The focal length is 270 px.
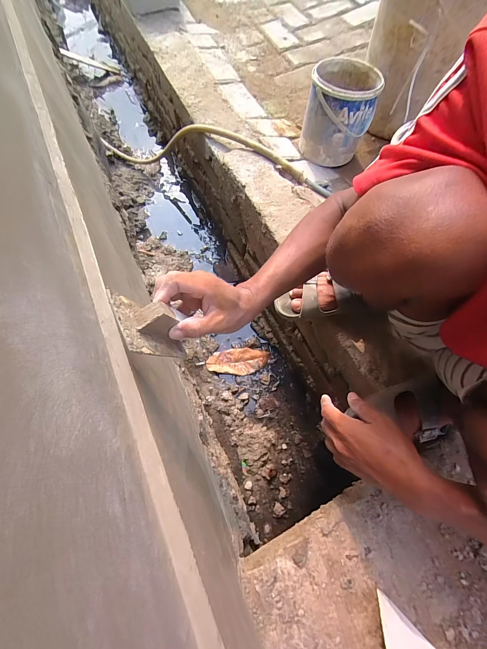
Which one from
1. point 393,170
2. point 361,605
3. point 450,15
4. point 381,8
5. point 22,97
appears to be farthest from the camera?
point 381,8

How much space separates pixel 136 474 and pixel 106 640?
11.3 cm

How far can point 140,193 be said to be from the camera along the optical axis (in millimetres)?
1171

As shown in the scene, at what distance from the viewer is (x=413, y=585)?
1.212 feet

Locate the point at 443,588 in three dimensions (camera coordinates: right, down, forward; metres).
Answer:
(0.275, 0.361, 0.373)

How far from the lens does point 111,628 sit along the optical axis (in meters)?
0.137

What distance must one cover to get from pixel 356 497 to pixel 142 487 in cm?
33.1

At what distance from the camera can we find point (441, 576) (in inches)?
14.90

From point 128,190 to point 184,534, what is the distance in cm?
128.6

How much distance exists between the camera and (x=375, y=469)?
310mm

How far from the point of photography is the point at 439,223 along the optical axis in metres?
0.180

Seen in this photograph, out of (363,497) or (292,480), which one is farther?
(292,480)

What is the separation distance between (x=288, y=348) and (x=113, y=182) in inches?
40.35

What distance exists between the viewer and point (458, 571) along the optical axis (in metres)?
0.385

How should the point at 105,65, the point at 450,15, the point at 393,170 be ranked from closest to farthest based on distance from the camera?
the point at 393,170 → the point at 450,15 → the point at 105,65

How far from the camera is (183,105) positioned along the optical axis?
0.891 meters

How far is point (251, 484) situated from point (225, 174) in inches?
35.34

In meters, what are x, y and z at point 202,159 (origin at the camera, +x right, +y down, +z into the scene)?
(-0.139, -0.555, 0.917)

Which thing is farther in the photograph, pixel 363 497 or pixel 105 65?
pixel 105 65

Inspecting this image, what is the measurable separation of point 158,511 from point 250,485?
642 millimetres

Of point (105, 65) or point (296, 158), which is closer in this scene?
point (296, 158)

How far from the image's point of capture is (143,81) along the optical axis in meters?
1.217

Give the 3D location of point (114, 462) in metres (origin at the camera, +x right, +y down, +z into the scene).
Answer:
(-0.100, 0.106, 0.210)
